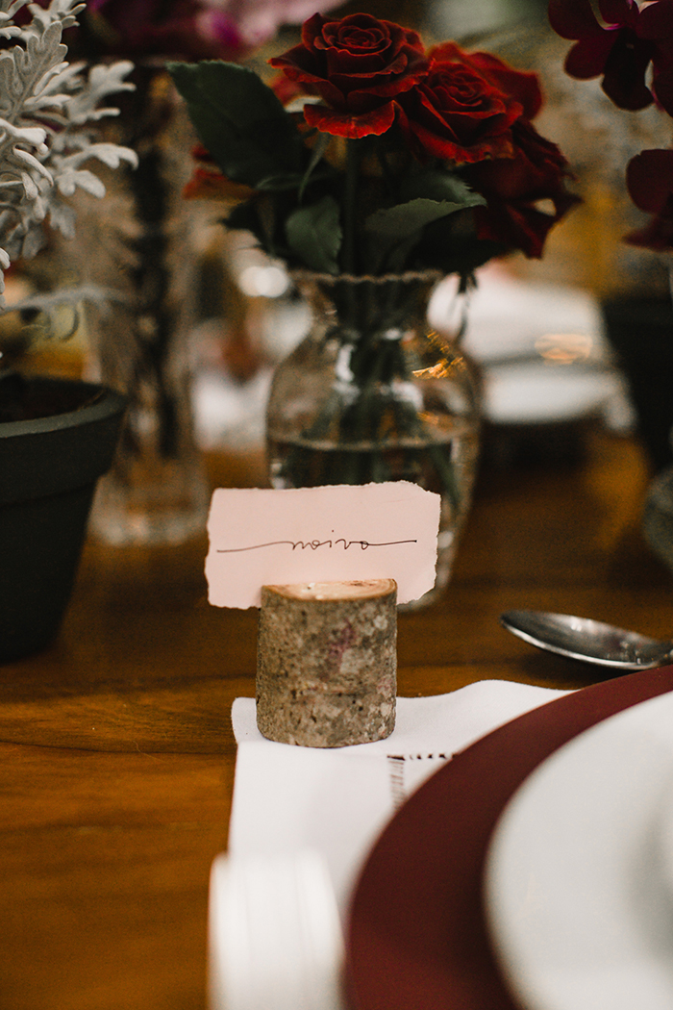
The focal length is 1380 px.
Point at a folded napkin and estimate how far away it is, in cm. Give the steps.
Location: (356, 774)
Edges: (229, 832), (565, 693)
Apparent size = sqrt((565 - 229)^2 + (832 - 693)^2) = 364 px
Real size: about 11.3 cm
Depth = focal length * real size / apparent size = 1380 * 11.3 / 364 = 42.8 cm
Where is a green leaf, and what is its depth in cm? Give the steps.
Location: (239, 121)
Edges: (185, 63), (298, 184)
Apparent size = sqrt((298 - 185)^2 + (184 - 63)^2) = 166 px
Real size: about 6.2 cm
Depth = focal length * real size / apparent size = 1380 * 6.2 / 166 = 51.5 cm
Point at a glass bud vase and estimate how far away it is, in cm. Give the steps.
Location: (147, 325)
Edges: (147, 71), (151, 543)
Apparent size = sqrt((151 - 147)^2 + (543 - 71)^2) = 472 px
Real size: about 23.0 cm
Depth = focal length * real size / apparent size = 1380 * 23.0 / 472 = 67.2 cm
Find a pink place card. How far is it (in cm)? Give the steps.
Location: (321, 540)
Edges: (210, 547), (437, 529)
Apparent size = sqrt((437 - 210)^2 + (547 - 529)^2) = 228 px
Real size: about 7.6 cm
Depth = focal length * real size / apparent size = 1380 * 7.6 / 228 = 46.0 cm
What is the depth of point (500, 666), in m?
0.520
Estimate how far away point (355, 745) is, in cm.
45.0
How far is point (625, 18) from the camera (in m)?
0.497
